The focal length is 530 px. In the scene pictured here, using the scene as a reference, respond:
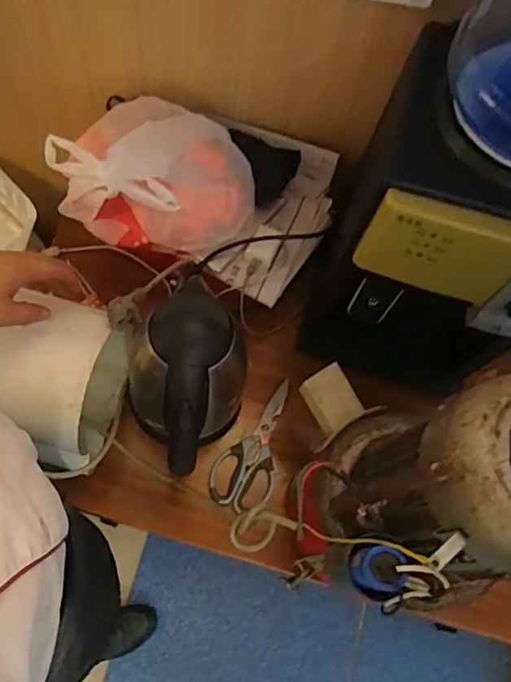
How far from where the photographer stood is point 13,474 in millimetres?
352

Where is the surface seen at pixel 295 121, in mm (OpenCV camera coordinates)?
(49, -315, 822)

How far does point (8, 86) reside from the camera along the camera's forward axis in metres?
0.885

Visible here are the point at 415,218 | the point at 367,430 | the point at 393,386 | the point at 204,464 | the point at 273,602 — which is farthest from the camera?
the point at 273,602

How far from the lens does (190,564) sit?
139.3cm

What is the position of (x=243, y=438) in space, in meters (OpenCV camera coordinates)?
(-0.023, 0.141, 0.761)

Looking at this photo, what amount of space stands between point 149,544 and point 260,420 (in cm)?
84.1

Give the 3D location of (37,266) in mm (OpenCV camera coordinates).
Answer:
(-226, -75, 525)

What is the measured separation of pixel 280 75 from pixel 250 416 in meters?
0.470

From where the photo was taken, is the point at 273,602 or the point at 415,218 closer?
the point at 415,218

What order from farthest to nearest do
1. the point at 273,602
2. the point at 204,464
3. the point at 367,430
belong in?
the point at 273,602, the point at 204,464, the point at 367,430

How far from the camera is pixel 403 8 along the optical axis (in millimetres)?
666

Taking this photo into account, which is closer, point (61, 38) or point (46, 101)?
point (61, 38)

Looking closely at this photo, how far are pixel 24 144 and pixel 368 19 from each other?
0.639m

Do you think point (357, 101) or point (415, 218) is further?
point (357, 101)

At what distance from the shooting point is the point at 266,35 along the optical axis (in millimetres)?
719

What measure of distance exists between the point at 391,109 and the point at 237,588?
1155mm

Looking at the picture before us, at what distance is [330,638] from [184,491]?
90.6 centimetres

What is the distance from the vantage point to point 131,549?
4.528 feet

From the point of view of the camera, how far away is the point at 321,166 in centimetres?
81.0

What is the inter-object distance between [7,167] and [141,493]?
72.4cm

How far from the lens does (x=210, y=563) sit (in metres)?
1.394

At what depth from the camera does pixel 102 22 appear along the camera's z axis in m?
0.758
